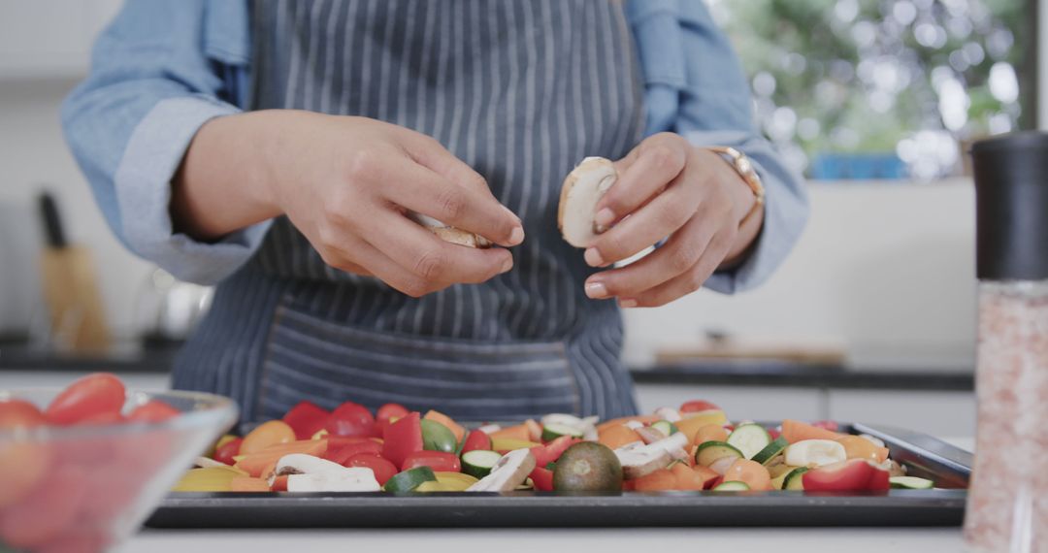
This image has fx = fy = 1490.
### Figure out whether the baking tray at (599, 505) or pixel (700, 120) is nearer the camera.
baking tray at (599, 505)

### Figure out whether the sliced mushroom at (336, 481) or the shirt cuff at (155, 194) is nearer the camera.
sliced mushroom

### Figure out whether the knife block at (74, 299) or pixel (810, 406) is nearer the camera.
pixel (810, 406)

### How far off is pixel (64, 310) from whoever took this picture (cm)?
199.2

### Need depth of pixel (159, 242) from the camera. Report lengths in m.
1.016

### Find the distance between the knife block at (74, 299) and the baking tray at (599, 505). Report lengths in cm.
140.0

